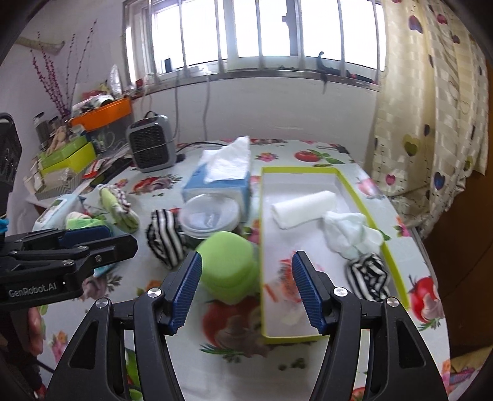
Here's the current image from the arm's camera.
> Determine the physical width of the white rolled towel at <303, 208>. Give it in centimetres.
My estimate is 3.9 centimetres.
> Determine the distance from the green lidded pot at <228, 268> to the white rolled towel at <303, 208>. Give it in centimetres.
Estimated: 15.0 centimetres.
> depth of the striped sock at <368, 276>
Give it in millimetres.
Approximately 161 millimetres.
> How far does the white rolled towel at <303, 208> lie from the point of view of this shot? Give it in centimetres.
The white rolled towel at <303, 208> sits about 25.5 centimetres away.
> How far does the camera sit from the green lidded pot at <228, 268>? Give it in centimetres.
About 15.0 centimetres from the camera.
